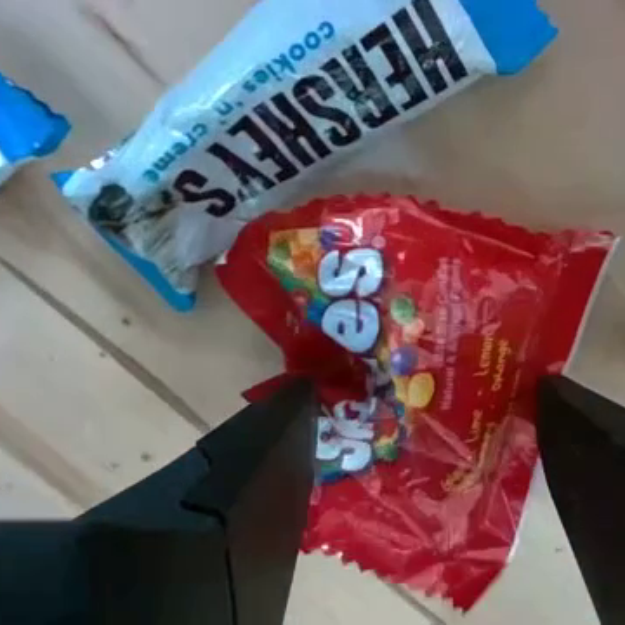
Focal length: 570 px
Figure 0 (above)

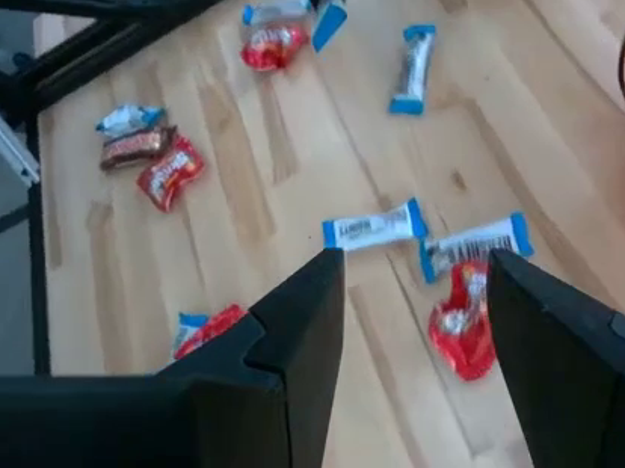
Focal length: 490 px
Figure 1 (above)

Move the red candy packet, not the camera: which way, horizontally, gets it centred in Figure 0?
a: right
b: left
b
